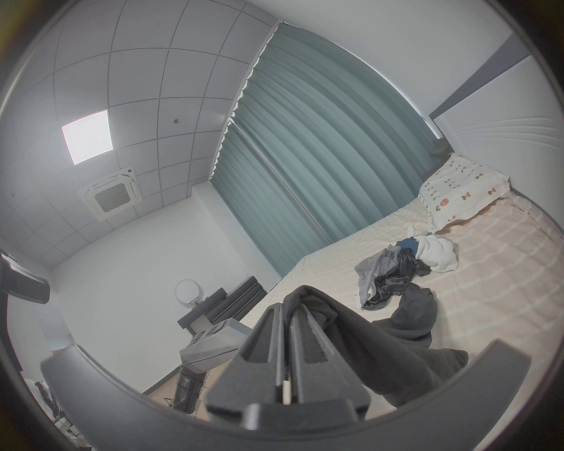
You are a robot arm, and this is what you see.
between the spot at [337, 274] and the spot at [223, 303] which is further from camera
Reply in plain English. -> As for the spot at [337, 274] and the spot at [223, 303], the farther away is the spot at [223, 303].
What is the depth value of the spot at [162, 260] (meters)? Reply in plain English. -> From the viewpoint of this photo, the spot at [162, 260] is 2.54 metres away.
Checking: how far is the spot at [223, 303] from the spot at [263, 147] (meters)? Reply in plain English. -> distance from the spot at [223, 303] to the spot at [263, 147] is roughly 2.67 metres
